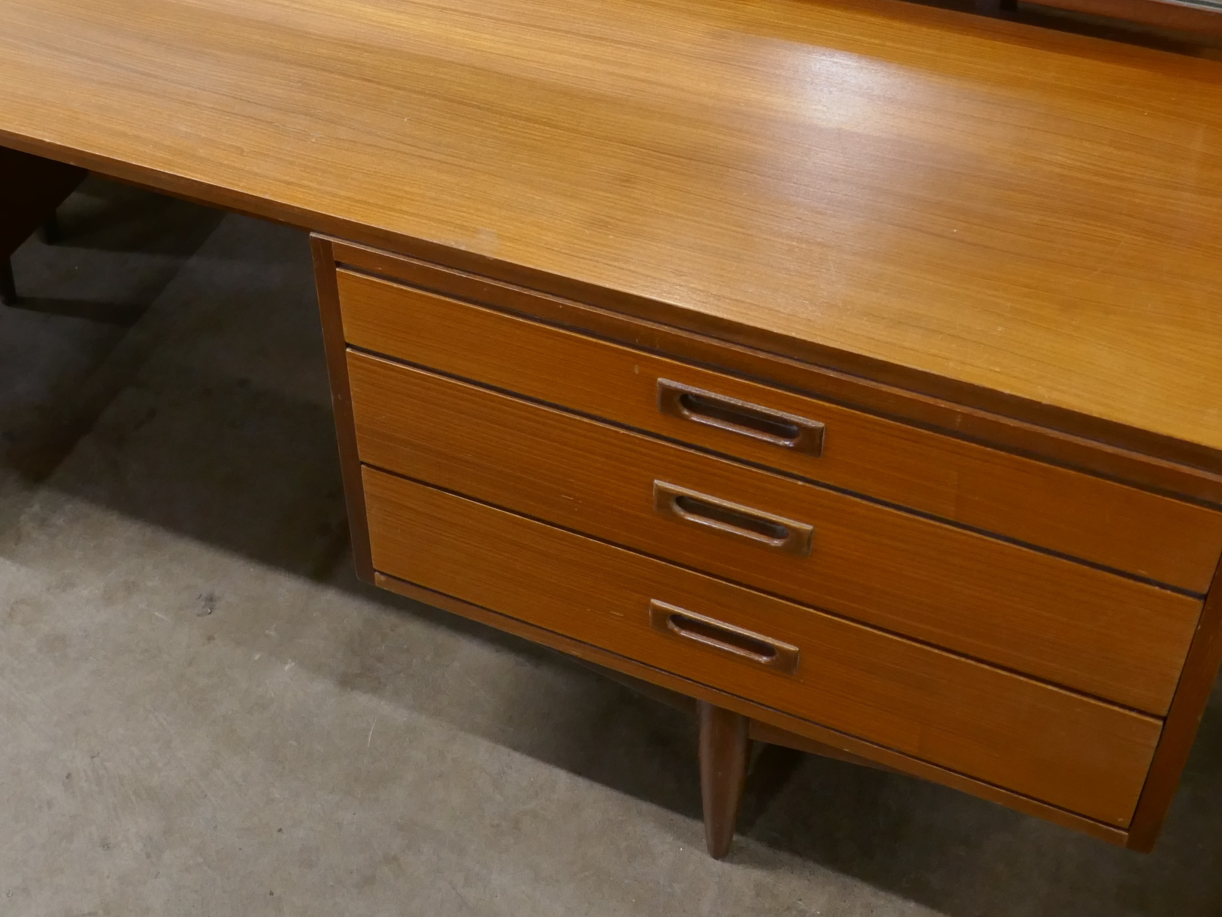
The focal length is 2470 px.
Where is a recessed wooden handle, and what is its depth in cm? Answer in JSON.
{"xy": [740, 418], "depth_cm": 164.0}
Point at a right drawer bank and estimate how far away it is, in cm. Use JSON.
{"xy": [772, 534], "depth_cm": 167.7}
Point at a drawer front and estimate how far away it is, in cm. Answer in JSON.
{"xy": [790, 436], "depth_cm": 162.0}
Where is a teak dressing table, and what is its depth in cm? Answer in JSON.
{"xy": [517, 248], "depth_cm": 163.3}
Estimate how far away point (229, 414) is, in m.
2.426
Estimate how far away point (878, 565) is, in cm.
164.4
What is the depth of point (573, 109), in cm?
174.2
